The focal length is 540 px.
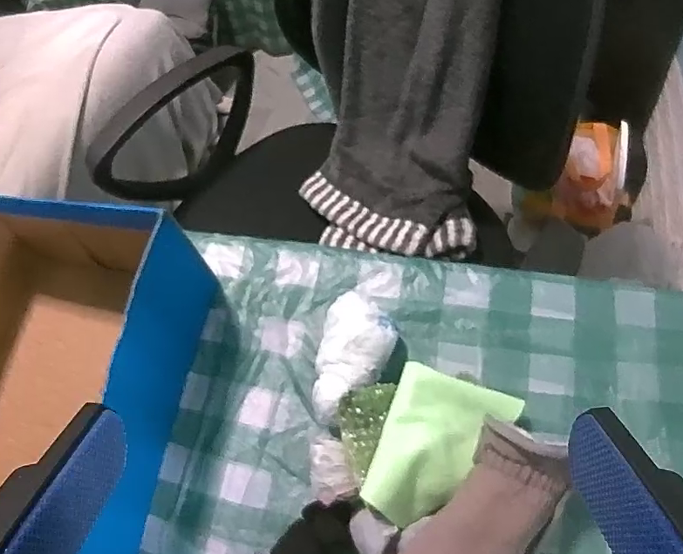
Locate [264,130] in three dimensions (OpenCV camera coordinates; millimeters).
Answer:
(-221, -421, 1497)

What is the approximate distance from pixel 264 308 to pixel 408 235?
0.941 ft

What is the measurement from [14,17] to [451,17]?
1.43 m

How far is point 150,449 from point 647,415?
0.37m

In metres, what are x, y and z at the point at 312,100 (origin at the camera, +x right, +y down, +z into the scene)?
(-0.085, -0.519, 1.527)

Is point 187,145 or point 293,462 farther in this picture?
point 187,145

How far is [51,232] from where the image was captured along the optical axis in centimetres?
43.1

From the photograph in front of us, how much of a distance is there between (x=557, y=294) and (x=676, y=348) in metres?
0.11

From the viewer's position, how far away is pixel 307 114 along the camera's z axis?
4.931 ft

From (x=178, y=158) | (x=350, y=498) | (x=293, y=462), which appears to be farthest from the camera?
(x=178, y=158)

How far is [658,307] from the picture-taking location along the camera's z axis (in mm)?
383

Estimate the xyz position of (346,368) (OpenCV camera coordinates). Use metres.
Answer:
(0.003, 0.062, 0.363)

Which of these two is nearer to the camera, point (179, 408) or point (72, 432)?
point (72, 432)

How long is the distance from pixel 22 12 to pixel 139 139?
1.22 m

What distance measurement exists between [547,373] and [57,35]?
1.38m

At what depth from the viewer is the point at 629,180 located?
3.534ft

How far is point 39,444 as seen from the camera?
0.41 meters

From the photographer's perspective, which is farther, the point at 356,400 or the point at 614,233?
the point at 614,233

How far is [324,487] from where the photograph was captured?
320 millimetres

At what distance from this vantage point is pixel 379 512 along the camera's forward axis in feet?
1.03

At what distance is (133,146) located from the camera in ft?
3.85

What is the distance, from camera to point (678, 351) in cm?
36.4

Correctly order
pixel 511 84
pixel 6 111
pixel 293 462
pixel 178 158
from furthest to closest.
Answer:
pixel 178 158, pixel 6 111, pixel 511 84, pixel 293 462
